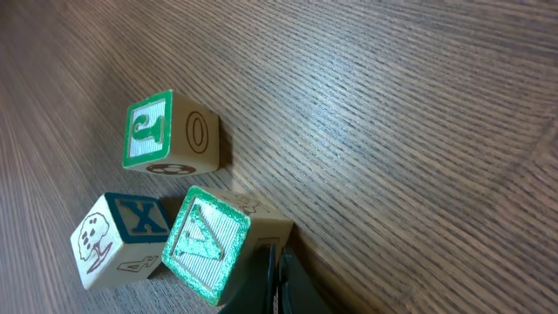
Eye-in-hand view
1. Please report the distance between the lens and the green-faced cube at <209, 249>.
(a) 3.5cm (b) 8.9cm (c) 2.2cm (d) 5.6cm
(b)
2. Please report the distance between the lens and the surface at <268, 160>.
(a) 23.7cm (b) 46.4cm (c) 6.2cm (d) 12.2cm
(d)
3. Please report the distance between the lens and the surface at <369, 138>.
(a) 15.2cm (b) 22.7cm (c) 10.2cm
(c)
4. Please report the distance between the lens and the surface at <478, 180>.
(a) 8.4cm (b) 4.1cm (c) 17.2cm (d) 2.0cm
(a)
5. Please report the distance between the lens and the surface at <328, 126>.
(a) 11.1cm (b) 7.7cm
(a)
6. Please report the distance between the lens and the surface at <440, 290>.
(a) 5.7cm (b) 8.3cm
(b)
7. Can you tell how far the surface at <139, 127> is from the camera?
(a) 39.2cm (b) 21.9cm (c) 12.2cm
(c)
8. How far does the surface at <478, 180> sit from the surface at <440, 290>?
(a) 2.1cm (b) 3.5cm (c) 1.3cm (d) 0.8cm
(b)
